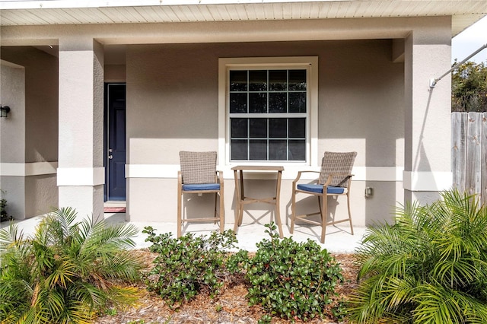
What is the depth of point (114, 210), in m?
5.688
